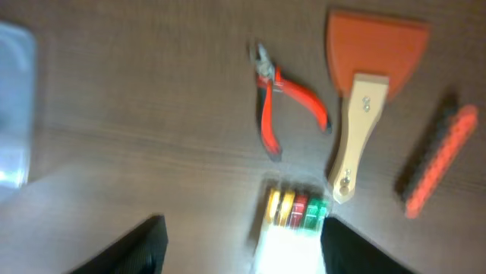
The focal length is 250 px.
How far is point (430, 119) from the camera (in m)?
0.268
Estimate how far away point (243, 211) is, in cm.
28.8
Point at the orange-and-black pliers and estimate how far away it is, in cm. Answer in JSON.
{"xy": [272, 83], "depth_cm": 24.2}
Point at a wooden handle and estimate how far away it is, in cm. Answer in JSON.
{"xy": [363, 105], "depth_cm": 24.3}
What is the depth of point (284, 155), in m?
0.271
